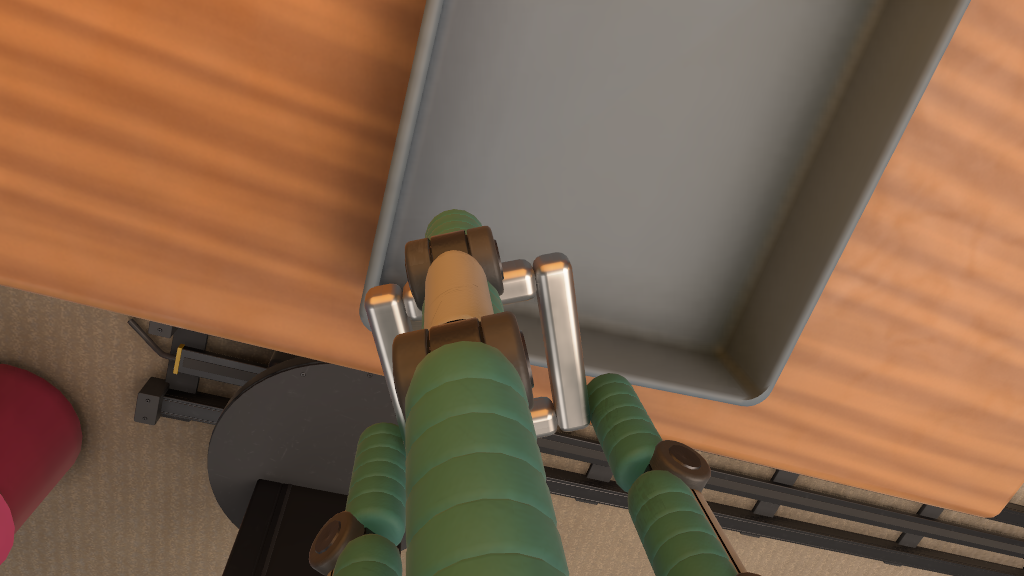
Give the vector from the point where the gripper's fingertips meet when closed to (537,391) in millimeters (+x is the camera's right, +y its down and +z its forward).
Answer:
(22, 34, 193)

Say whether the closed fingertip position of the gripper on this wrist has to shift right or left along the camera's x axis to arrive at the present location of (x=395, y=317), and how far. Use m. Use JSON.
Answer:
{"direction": "left", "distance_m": 0.023}

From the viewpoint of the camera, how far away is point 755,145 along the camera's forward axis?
1.040 ft

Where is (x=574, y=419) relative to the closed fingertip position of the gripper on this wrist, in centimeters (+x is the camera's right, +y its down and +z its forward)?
(2.5, 1.1, 0.7)

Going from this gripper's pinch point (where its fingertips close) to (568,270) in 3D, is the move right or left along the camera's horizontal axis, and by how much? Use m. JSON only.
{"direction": "right", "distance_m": 0.021}

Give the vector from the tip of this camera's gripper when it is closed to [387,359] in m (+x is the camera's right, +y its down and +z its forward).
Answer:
(-0.026, -0.008, -0.008)

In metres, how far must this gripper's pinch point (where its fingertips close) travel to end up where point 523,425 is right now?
0.10

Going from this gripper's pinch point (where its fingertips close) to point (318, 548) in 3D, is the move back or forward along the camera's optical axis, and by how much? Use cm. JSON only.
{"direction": "back", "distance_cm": 2.1}

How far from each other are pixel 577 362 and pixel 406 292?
51 mm

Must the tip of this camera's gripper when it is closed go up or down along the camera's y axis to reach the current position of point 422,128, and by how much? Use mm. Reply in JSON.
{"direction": "up", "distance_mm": 102}

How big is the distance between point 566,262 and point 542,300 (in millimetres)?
12

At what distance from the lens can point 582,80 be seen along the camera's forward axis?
29.4cm

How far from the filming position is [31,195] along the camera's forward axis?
11.46 inches

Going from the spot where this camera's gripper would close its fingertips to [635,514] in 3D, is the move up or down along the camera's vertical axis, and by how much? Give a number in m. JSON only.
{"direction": "down", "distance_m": 0.026}

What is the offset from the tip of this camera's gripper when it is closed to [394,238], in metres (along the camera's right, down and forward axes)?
(-0.052, -0.052, 0.139)

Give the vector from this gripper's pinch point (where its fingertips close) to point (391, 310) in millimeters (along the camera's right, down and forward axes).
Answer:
(-24, -21, -14)

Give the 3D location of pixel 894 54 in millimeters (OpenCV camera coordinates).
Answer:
(171, -104, 280)

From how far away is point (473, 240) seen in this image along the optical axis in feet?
0.41

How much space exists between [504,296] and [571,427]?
4.7cm

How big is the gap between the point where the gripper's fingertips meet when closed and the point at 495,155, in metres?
0.16
